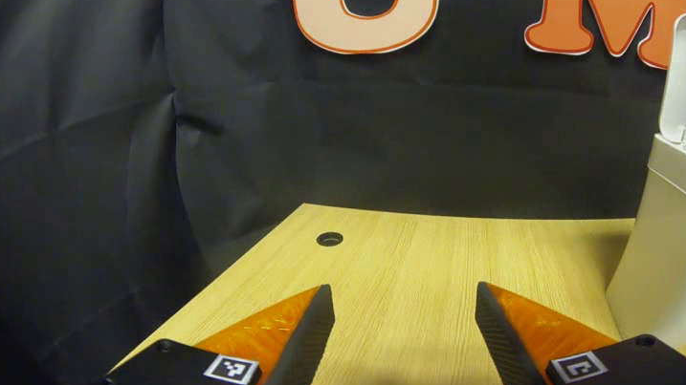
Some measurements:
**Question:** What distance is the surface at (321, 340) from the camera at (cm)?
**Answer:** 13 cm

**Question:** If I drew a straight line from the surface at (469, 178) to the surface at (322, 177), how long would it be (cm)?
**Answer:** 29 cm

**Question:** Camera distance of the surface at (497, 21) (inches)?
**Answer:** 14 in

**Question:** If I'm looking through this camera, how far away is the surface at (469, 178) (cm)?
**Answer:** 53 cm

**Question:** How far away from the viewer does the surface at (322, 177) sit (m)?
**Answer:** 0.63 m

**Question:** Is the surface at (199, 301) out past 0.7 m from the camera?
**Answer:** no

